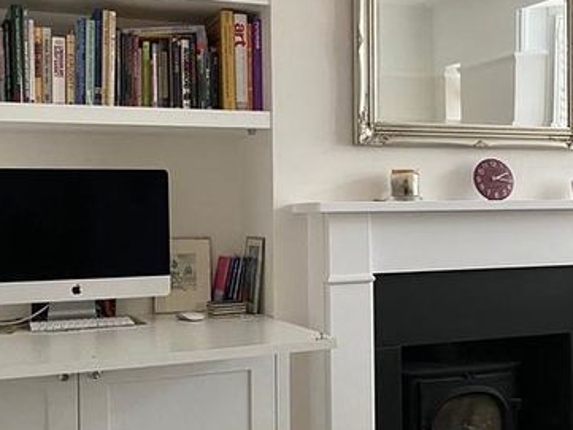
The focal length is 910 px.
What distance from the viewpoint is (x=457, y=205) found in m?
2.91

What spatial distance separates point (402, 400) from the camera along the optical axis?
9.99 ft

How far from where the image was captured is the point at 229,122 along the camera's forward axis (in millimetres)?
2893

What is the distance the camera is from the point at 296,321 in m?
2.95

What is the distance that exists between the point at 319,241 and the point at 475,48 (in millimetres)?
907

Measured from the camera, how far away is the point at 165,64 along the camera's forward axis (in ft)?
9.65

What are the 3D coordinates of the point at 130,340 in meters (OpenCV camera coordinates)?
(-0.42, 0.34, 2.54)

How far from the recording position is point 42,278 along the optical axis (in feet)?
9.18

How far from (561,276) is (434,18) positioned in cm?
102

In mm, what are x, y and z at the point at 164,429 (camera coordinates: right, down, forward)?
(-345, 613, 2669)

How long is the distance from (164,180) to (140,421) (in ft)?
2.42

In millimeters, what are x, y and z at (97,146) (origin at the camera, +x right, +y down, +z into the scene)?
(-621, -227, 3105)

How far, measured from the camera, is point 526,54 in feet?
10.5

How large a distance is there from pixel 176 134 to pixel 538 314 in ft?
4.62

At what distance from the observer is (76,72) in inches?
112

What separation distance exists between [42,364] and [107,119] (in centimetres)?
85

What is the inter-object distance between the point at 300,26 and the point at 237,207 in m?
0.67

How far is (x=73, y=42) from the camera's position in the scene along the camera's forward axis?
112 inches
